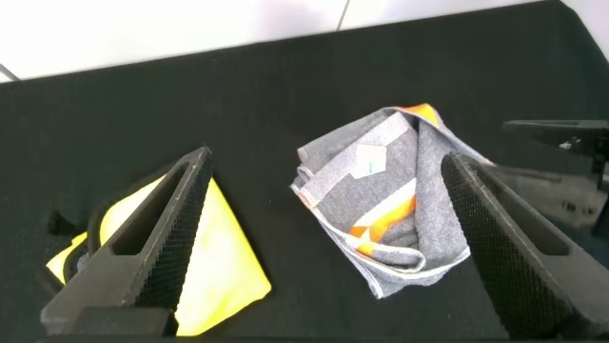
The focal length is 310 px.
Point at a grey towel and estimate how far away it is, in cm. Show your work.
Pixel: (368, 185)
Opposite edges: (350, 123), (458, 262)
Span in pixels = √((458 - 350)² + (262 - 123)²) = 176 px
Real span ≈ 19.8 cm
Distance from the camera = focal length · real span / span in pixels = 310 · 19.8 / 176 = 34.9 cm
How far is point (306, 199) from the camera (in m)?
0.300
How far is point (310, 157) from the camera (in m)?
0.363
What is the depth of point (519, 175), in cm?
22.1
